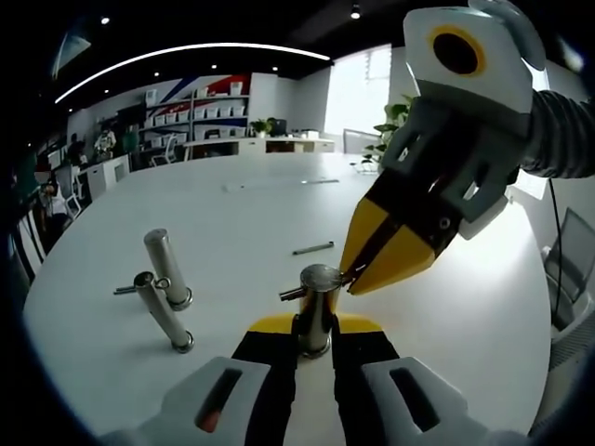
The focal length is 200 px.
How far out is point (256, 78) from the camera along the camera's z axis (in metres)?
4.129

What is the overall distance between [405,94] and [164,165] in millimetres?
2954

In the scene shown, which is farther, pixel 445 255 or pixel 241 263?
pixel 445 255

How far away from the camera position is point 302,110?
4824mm

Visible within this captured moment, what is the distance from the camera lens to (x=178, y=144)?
3566 mm

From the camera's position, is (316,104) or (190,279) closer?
(190,279)

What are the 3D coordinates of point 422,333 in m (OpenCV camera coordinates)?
(0.090, 0.086, 0.124)

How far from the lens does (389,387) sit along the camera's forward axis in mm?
43

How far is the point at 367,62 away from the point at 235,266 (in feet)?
13.656

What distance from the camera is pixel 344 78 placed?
328.9 centimetres

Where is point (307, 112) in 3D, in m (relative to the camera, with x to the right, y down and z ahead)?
(-0.105, -3.073, 4.684)

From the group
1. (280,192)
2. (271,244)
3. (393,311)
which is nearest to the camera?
(393,311)

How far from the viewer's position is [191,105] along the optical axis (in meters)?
3.502

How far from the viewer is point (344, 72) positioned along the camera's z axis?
324.5 centimetres

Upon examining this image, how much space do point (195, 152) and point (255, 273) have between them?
192.70 inches

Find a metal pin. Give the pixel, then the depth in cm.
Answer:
(315, 301), 8.6 cm

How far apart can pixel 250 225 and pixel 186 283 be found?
0.422ft

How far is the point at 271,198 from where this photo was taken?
1.180 feet

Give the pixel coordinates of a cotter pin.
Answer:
[290, 294]
